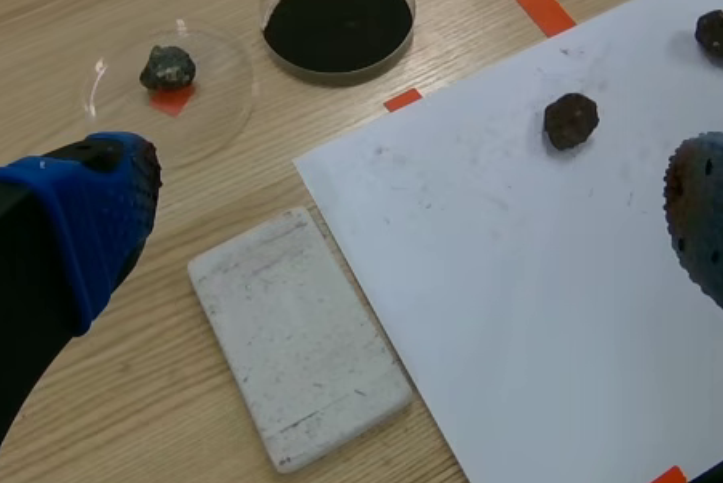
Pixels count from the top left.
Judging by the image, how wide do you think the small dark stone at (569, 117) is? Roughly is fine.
Maybe 3cm.
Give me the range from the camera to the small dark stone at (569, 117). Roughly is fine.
Roughly 31cm from the viewpoint.
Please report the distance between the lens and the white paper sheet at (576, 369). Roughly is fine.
27cm, roughly.
